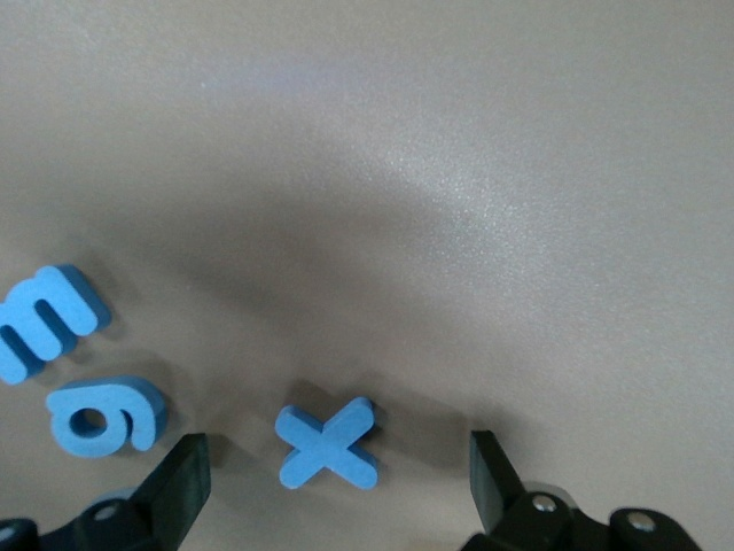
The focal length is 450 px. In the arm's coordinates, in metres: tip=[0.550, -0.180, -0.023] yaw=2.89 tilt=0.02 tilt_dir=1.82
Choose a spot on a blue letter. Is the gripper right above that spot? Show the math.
Blue letter: at (54, 307)
Going straight down, the gripper lands at: (340, 438)
Error right in the image: about -0.084 m
Error up in the image: about 0.055 m
Image right, in the arm's axes = (cos(yaw), sin(yaw)) = (cos(2.89), sin(2.89)) = (-0.969, 0.249)
Image up, in the arm's axes = (-sin(yaw), cos(yaw)) = (-0.249, -0.969)
Move = error right * image right + error up * image up = -0.084 * (-0.969, 0.249) + 0.055 * (-0.249, -0.969) = (0.068, -0.074) m
Target = tip + move = (0.550, -0.180) + (0.068, -0.074) = (0.618, -0.254) m
Length of the move = sqrt(0.068^2 + (-0.074)^2) = 0.100 m
Lined up (within 0.02 m)? 0.100 >= 0.02, so no
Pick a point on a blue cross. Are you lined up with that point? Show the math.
Blue cross: at (325, 444)
Going straight down, the gripper lands at: (340, 438)
Error right in the image: about -0.003 m
Error up in the image: about 0.011 m
Image right, in the arm's axes = (cos(yaw), sin(yaw)) = (cos(2.89), sin(2.89)) = (-0.969, 0.249)
Image up, in the arm's axes = (-sin(yaw), cos(yaw)) = (-0.249, -0.969)
Move = error right * image right + error up * image up = -0.003 * (-0.969, 0.249) + 0.011 * (-0.249, -0.969) = (0.000, -0.011) m
Target = tip + move = (0.550, -0.180) + (0.000, -0.011) = (0.550, -0.191) m
Length of the move = sqrt(0.000^2 + (-0.011)^2) = 0.011 m
Lined up (within 0.02 m)? 0.011 < 0.02, so yes
